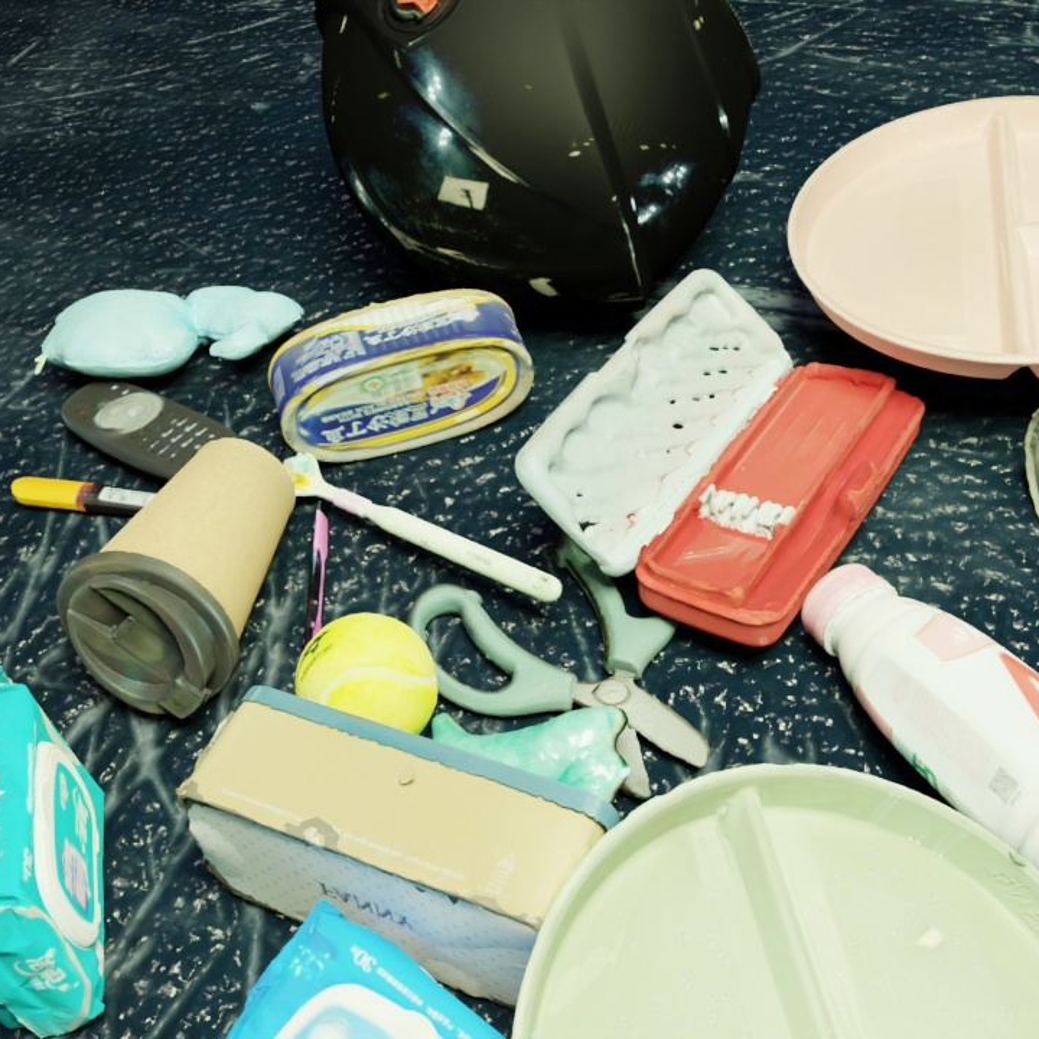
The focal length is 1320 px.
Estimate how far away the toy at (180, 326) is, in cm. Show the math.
Edge pixels: (48, 333), (295, 323)
Real span across the view ≈ 15.8 cm
Span in the image = √((295 - 48)² + (333 - 323)²) = 247 px
Distance from the camera = focal length · real span / span in the image = 1320 · 15.8 / 247 = 84.4 cm
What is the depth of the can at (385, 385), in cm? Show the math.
Edge pixels: (276, 410), (525, 345)
Real span across the view ≈ 14.7 cm
Span in the image = √((525 - 276)² + (410 - 345)²) = 257 px
Distance from the camera = focal length · real span / span in the image = 1320 · 14.7 / 257 = 75.5 cm
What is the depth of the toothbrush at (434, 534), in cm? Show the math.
Edge pixels: (284, 465), (555, 600)
Real span across the view ≈ 15.7 cm
Span in the image = √((555 - 284)² + (600 - 465)²) = 303 px
Distance from the camera = focal length · real span / span in the image = 1320 · 15.7 / 303 = 68.4 cm
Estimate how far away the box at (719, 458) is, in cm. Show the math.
Edge pixels: (840, 365), (662, 616)
Real span across the view ≈ 15.5 cm
Span in the image = √((840 - 662)² + (616 - 365)²) = 308 px
Distance from the camera = focal length · real span / span in the image = 1320 · 15.5 / 308 = 66.4 cm
